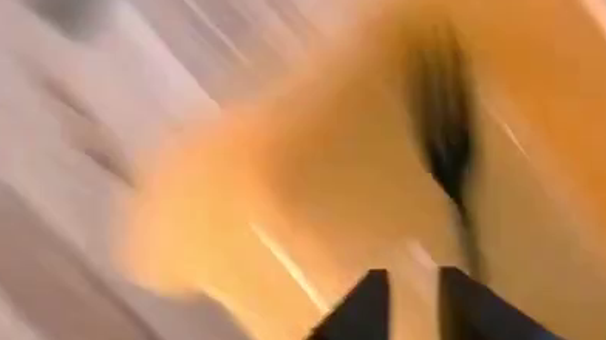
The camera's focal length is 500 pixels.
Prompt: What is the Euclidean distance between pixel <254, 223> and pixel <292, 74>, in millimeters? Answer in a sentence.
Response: From pixel <254, 223> to pixel <292, 74> it is 66 mm.

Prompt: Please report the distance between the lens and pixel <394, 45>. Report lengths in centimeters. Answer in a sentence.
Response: The depth of pixel <394, 45> is 21.0 cm.

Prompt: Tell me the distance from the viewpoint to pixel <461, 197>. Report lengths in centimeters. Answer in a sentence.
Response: Pixel <461, 197> sits 20.9 cm from the camera.

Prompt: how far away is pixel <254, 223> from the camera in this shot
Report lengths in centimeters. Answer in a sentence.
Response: From the viewpoint of this photo, pixel <254, 223> is 22.3 cm away.

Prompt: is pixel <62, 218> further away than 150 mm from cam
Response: Yes

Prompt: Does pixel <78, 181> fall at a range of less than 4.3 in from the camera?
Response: No

